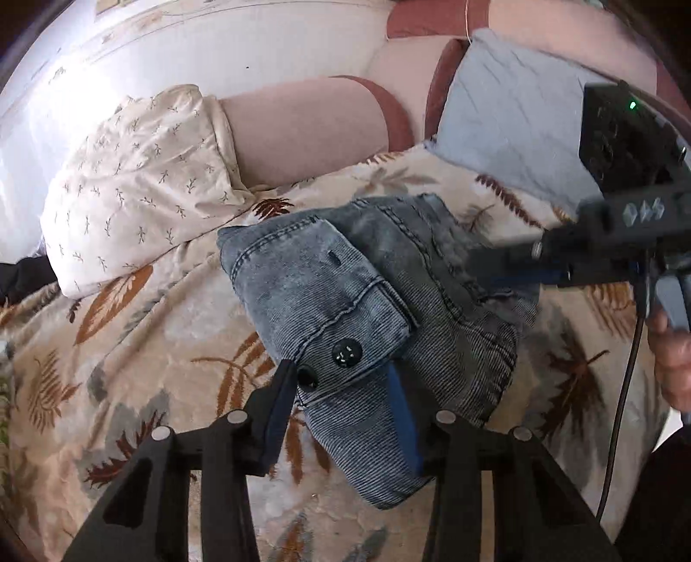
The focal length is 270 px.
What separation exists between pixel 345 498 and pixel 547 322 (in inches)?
8.65

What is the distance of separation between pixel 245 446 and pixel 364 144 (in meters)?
0.574

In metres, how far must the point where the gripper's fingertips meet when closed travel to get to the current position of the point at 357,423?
0.030

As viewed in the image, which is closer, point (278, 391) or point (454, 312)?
point (278, 391)

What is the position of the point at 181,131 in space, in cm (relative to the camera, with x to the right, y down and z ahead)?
(-25.8, -26.9, 30.9)

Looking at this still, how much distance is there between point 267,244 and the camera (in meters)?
0.165

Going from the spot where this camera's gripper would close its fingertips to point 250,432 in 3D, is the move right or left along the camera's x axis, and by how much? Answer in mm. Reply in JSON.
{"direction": "left", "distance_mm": 27}

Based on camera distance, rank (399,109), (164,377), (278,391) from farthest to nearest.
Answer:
(399,109) > (164,377) > (278,391)

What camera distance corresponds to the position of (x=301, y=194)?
0.405m

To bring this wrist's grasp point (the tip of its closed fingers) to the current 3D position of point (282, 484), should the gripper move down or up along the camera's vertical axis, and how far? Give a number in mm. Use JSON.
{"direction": "down", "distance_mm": 78}

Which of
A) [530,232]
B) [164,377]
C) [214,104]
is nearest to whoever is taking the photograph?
[164,377]

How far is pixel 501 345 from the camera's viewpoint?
0.431 feet

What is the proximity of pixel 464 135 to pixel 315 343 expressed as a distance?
1.812 feet

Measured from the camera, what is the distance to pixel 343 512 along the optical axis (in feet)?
0.378

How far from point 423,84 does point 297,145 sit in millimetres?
390

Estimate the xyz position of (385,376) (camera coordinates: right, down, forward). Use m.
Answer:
(0.021, 0.037, 0.119)

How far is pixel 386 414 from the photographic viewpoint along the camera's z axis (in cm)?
11.0

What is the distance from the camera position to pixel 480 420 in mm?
109

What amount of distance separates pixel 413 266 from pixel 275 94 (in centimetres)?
50.6

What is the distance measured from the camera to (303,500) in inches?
4.77

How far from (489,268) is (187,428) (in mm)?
232

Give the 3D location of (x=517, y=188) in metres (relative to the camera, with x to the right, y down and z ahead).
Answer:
(0.340, -0.211, 0.398)

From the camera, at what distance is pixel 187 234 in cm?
33.4

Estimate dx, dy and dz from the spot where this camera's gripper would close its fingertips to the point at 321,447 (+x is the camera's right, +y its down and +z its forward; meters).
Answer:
(-0.012, 0.057, 0.014)

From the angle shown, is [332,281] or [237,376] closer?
[332,281]

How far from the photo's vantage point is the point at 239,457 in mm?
61

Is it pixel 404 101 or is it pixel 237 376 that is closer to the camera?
pixel 237 376
